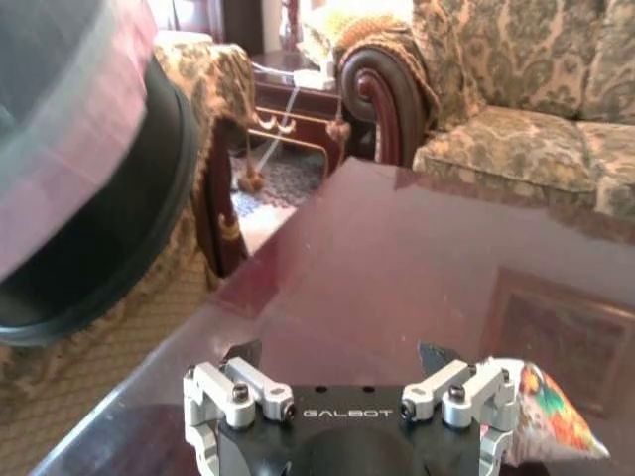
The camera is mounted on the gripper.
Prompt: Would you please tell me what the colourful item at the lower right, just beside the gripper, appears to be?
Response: A colourful wrapper or packet

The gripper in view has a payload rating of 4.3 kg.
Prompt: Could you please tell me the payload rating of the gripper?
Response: 4.3 kg

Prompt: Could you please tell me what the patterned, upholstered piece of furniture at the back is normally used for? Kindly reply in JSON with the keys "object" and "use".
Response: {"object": "sofa", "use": "sitting and relaxing"}

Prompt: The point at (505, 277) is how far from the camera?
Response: 18.4 in.

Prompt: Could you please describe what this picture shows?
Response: A robot gripper marked "GALBOT" is held over a glossy, dark reddish-brown surface in a living room with ornate patterned seating, with a colourful wrapper at the lower right and a large dark object at the upper left.

